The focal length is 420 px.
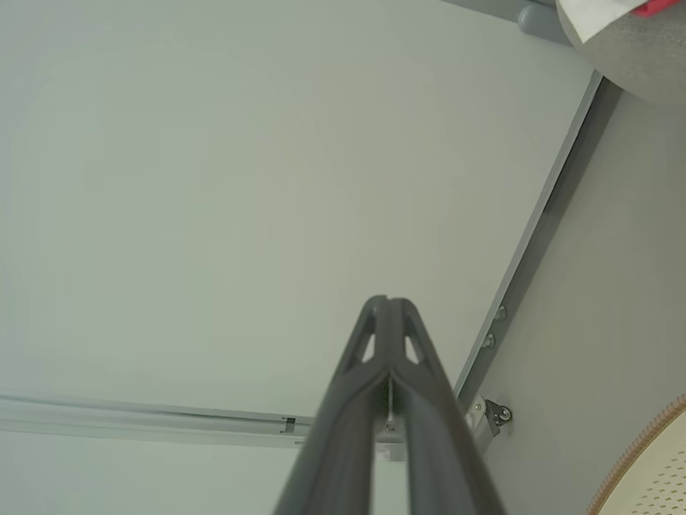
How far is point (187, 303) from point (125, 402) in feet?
1.162

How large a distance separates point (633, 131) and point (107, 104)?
0.866 metres

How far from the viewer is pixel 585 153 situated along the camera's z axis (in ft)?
2.569

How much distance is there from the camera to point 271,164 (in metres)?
0.761

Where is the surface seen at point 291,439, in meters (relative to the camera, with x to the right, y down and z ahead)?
(-0.118, 0.425, 0.975)

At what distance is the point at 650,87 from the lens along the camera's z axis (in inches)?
11.48

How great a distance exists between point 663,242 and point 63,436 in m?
1.194

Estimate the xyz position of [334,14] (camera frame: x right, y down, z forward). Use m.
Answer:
(-0.012, -0.370, 0.649)

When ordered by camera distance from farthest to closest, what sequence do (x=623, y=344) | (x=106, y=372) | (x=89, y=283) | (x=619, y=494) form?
(x=106, y=372) > (x=89, y=283) > (x=623, y=344) > (x=619, y=494)

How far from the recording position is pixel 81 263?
852 mm

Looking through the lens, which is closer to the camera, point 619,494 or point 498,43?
point 619,494

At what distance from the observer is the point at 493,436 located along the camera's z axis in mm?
955

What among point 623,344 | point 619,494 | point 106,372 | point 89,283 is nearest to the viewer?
point 619,494

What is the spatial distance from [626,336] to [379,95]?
0.554 m

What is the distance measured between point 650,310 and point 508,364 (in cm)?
41.1

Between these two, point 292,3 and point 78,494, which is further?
point 78,494

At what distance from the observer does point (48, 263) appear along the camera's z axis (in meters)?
0.852

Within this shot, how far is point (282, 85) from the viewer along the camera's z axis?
0.698 metres

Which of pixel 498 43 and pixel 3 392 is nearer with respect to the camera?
pixel 498 43

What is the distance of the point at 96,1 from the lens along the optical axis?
0.641 m

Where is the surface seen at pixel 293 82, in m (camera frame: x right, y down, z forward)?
(-0.079, -0.284, 0.697)

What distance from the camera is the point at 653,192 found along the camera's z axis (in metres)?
0.606

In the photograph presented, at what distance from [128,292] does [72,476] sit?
15.07 inches
